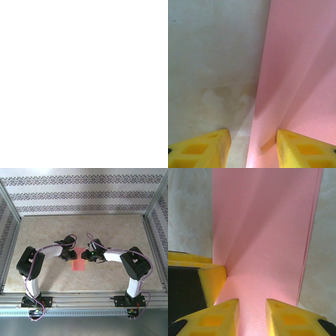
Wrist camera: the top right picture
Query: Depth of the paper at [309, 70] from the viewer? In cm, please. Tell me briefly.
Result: The paper at [309, 70] has a depth from the camera of 9.3 cm.
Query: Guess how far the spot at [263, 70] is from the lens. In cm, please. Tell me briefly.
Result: The range from the camera to the spot at [263, 70] is 8.4 cm.
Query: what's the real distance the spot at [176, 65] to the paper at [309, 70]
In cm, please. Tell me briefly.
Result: The estimated distance from the paper at [309, 70] to the spot at [176, 65] is 8.1 cm.
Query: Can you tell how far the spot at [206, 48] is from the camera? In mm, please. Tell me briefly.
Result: Looking through the camera, the spot at [206, 48] is about 72 mm away.
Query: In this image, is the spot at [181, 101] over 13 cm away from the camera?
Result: nope
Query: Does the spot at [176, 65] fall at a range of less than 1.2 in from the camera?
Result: nope
